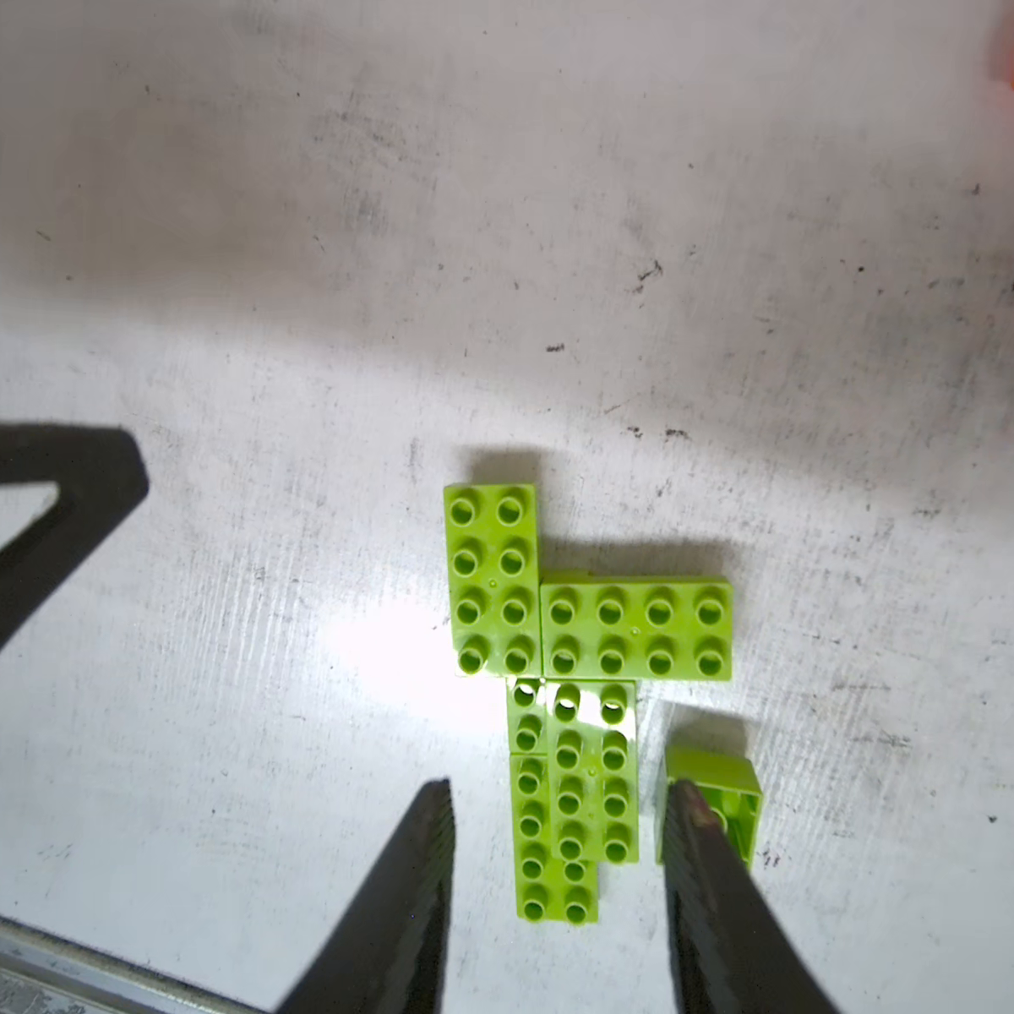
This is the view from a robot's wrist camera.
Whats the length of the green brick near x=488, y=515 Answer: 62 mm.
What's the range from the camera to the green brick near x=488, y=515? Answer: 193 mm.
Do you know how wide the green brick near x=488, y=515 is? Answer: 32 mm.
